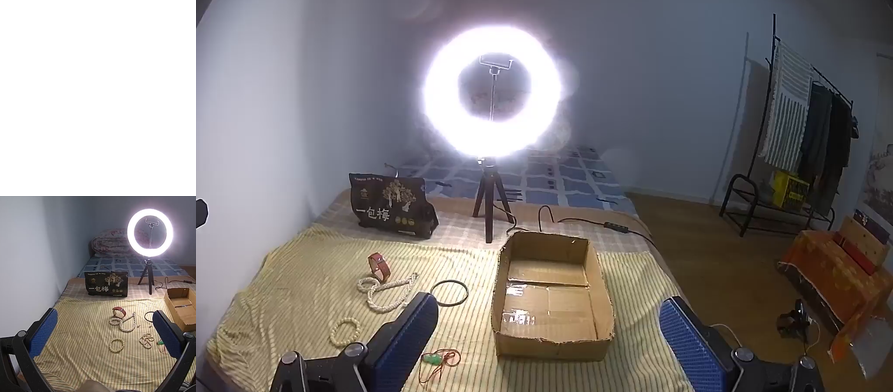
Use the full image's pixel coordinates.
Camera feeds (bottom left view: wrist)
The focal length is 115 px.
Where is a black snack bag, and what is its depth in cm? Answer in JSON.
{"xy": [106, 283], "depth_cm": 63.1}
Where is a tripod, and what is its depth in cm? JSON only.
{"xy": [150, 233], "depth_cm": 55.7}
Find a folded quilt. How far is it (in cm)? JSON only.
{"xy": [111, 242], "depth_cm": 133.9}
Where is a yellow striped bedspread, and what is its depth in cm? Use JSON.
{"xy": [85, 364], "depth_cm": 30.0}
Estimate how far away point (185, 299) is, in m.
0.528
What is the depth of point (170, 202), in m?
1.388
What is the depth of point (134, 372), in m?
0.259
